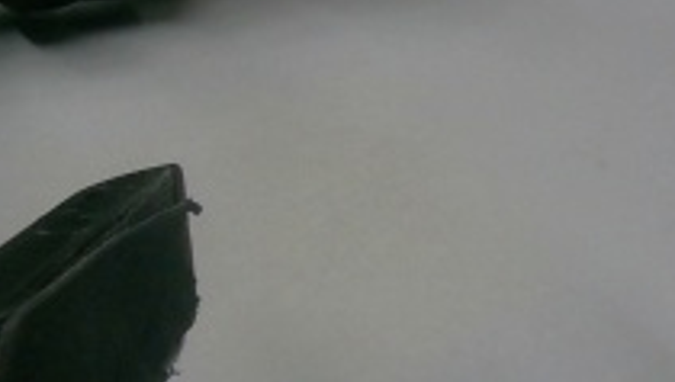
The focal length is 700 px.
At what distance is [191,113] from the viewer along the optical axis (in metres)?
0.301

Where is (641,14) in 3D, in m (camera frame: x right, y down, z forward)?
(0.156, -0.091, 0.337)

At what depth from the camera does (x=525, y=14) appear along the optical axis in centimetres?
34.7

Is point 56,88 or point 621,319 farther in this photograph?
point 56,88

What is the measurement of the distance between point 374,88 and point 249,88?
0.179ft

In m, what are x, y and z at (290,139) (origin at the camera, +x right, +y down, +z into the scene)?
(-0.017, -0.020, 0.279)

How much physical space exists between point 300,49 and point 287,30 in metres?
0.023

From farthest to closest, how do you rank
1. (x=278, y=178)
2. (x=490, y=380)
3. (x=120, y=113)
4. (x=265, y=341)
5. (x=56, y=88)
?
(x=56, y=88) → (x=120, y=113) → (x=278, y=178) → (x=265, y=341) → (x=490, y=380)

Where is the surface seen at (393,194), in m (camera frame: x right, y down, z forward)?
(0.020, 0.001, 0.247)

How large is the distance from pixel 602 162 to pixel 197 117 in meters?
0.163

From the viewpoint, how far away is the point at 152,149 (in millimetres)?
283

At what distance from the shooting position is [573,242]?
21.7 cm

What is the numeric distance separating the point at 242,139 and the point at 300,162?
0.029 m

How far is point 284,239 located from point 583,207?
101 mm

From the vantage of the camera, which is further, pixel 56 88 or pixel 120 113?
pixel 56 88

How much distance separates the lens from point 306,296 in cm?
21.4

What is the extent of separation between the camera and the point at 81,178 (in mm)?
272

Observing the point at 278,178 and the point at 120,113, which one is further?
the point at 120,113

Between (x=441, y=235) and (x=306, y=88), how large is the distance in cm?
11.1

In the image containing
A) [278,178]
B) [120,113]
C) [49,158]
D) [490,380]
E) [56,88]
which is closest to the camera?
[490,380]

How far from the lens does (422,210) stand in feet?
0.780

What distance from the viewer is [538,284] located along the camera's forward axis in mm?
206

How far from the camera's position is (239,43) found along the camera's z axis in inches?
13.72
